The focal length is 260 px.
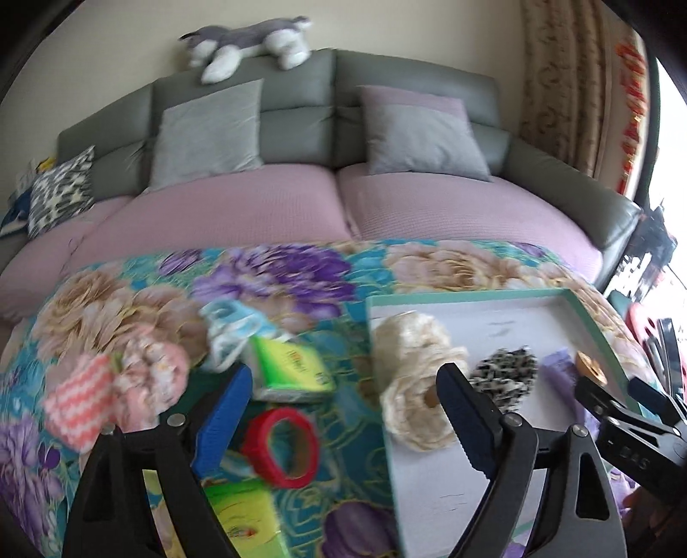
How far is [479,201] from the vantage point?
0.550 m

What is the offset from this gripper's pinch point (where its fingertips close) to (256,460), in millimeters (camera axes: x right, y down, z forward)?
(-52, 65, 0)

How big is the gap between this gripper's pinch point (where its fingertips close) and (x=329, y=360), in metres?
0.105

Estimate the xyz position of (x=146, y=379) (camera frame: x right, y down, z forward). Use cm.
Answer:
(-14.0, 6.0, 14.3)

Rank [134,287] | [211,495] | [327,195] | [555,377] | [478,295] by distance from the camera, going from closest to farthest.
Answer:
[211,495] < [555,377] < [478,295] < [134,287] < [327,195]

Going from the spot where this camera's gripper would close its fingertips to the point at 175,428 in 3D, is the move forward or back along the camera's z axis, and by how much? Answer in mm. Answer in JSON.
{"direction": "back", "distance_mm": 66}

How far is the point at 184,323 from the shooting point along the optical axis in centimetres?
25.6

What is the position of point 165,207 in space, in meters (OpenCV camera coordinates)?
(-0.426, -0.211, 0.505)

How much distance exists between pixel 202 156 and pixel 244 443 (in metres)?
0.800

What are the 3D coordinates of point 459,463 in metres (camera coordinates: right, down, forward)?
(0.089, 0.128, 0.157)

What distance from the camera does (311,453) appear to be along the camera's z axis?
161 mm

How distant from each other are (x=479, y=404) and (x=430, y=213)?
0.477 meters

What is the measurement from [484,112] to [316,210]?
98.7cm

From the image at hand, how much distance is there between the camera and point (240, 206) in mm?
486

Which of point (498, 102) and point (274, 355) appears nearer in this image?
point (274, 355)

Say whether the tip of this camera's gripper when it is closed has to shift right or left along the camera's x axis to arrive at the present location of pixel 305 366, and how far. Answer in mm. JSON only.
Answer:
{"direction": "left", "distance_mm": 27}

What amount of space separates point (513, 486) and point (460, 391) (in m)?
0.047

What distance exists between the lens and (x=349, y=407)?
199 millimetres

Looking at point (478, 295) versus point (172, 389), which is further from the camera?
point (478, 295)

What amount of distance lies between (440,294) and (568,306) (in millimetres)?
212

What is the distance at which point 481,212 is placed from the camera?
19.99 inches

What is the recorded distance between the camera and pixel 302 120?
0.769 metres

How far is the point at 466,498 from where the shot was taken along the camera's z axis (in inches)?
5.30

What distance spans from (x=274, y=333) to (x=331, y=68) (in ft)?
3.509

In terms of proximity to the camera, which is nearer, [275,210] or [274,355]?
[274,355]

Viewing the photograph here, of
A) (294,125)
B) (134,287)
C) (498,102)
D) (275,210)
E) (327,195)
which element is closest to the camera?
(134,287)

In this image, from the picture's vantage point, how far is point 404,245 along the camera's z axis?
385 millimetres
